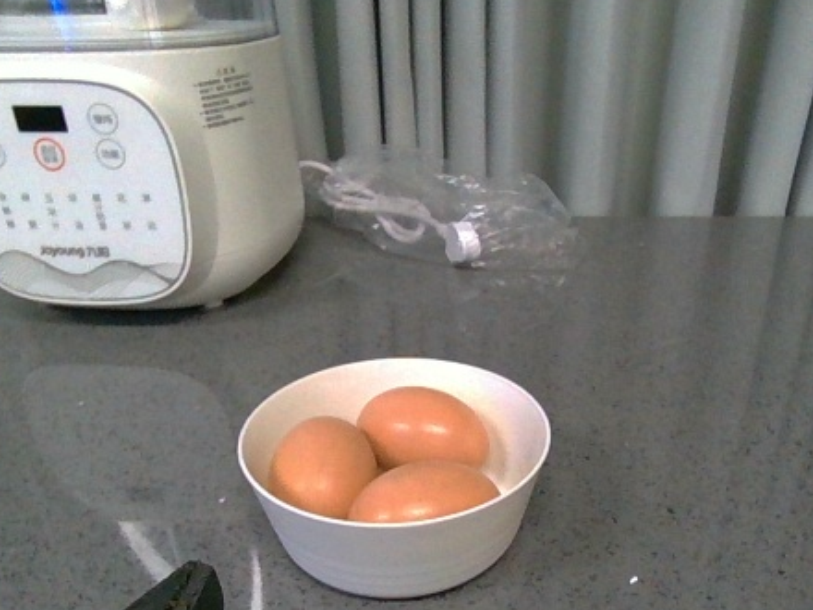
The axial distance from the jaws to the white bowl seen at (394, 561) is 4.5 inches.
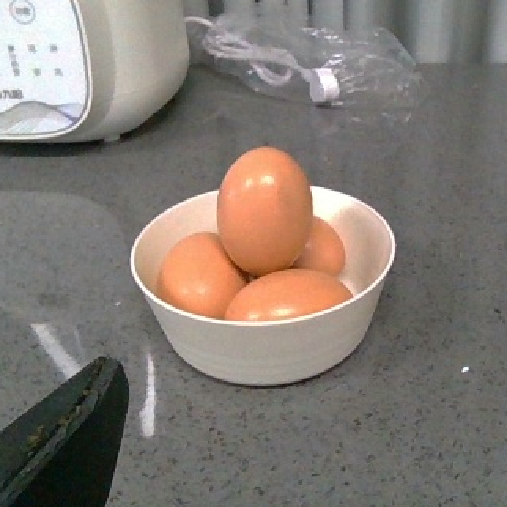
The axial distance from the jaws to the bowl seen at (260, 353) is 4.6 inches.
